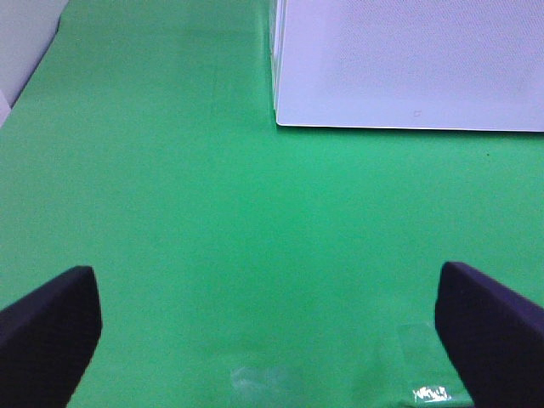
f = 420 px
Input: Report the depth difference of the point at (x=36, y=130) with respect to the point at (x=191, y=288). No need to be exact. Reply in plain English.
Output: That's about 5 inches.
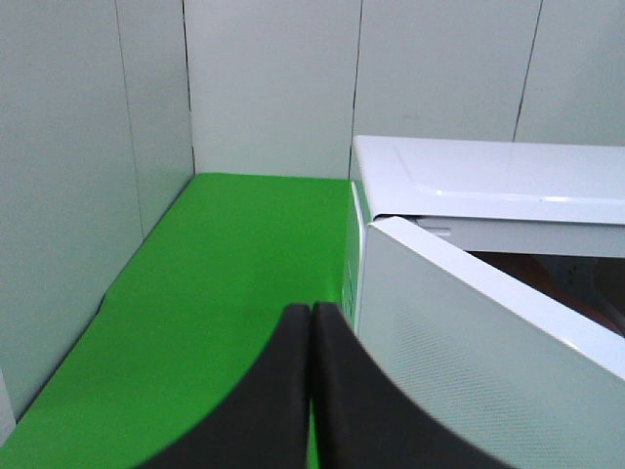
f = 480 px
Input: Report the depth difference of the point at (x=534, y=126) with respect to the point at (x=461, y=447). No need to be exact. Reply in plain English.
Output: That's about 37 inches.
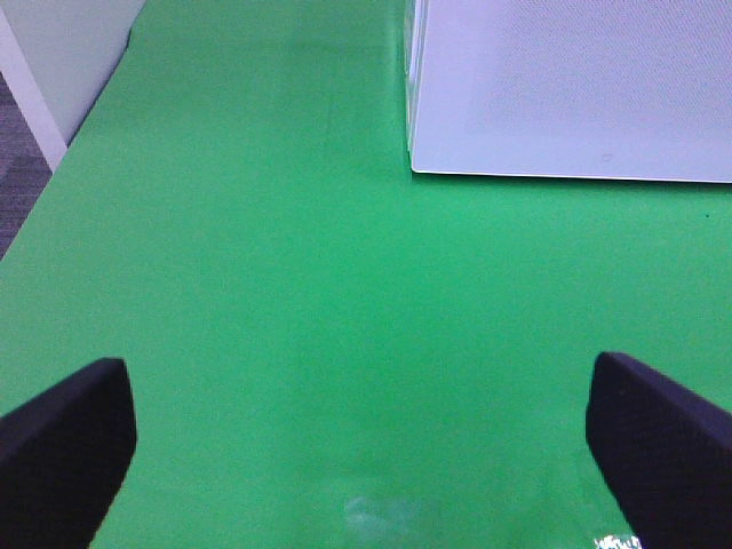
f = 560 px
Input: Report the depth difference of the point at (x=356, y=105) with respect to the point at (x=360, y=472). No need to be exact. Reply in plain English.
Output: That's about 10 inches.
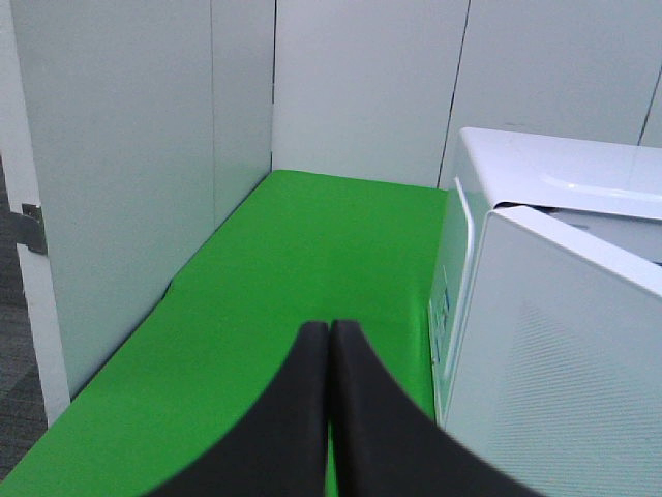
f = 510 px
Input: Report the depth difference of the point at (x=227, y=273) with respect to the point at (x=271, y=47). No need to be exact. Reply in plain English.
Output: That's about -10 inches.
